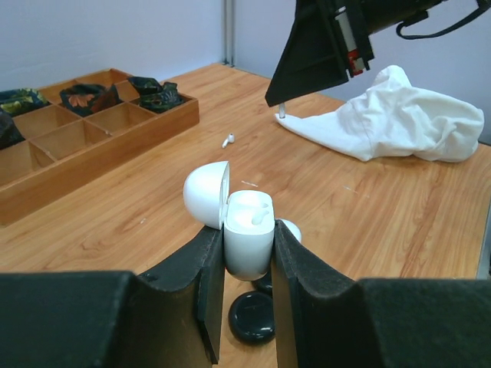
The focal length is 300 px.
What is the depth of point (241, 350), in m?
0.261
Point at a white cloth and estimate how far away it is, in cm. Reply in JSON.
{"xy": [397, 119], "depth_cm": 50.7}
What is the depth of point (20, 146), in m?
0.412
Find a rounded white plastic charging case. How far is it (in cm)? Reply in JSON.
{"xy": [244, 214], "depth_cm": 12.1}
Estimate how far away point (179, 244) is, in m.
0.348
